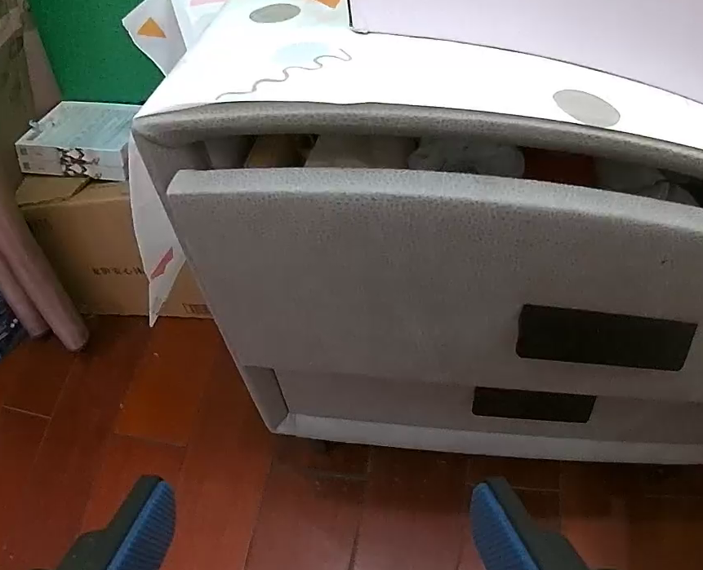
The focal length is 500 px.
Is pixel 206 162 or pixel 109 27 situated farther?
pixel 109 27

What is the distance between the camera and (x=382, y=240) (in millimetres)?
224

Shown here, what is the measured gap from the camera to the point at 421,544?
50.0 cm

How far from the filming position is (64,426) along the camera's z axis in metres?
0.631

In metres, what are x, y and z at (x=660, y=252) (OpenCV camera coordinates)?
(0.141, -0.019, 0.200)

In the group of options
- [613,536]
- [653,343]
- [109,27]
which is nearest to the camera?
[653,343]

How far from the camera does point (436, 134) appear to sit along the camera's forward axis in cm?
21.1

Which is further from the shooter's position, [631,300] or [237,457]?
[237,457]

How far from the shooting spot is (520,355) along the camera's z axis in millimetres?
276

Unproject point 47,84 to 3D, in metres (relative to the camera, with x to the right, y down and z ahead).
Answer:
(-0.445, -0.317, 0.613)

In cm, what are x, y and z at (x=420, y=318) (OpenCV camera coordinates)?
(3.6, 1.7, 26.4)

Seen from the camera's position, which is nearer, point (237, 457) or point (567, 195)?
point (567, 195)

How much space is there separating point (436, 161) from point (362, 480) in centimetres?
39.9

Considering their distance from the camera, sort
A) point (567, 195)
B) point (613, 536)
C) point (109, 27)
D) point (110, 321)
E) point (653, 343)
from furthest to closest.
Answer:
point (110, 321)
point (109, 27)
point (613, 536)
point (653, 343)
point (567, 195)

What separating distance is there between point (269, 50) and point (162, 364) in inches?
21.48

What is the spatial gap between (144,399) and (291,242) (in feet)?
1.717

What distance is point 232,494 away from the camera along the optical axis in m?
0.551

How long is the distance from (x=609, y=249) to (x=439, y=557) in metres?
0.423

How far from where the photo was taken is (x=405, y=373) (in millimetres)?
309

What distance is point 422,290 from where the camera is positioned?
0.809 ft

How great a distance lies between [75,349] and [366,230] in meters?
0.640

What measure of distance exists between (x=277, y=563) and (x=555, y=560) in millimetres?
510

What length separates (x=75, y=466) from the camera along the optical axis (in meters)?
0.591
